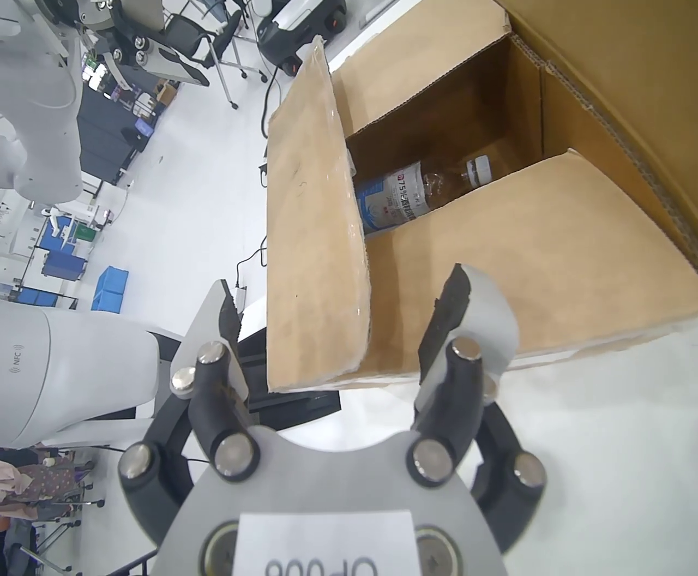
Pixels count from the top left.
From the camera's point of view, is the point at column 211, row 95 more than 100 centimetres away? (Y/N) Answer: Y
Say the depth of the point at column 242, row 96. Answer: I'd say 225 centimetres.
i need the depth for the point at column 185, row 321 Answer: Roughly 179 centimetres from the viewpoint.
